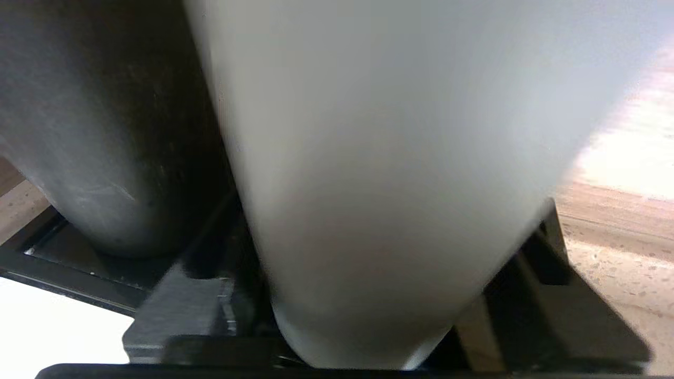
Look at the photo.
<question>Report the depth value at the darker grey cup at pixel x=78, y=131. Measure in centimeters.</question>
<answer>8.9 cm</answer>
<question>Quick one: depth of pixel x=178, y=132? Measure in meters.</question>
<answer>0.106 m</answer>
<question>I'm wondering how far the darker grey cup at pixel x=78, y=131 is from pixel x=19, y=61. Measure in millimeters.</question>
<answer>20 mm</answer>
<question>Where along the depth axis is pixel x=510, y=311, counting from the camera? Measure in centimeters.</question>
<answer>7.6 cm</answer>
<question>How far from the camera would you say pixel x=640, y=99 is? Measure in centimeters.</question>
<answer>14.3 cm</answer>
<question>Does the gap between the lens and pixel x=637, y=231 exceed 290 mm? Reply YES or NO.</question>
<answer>NO</answer>
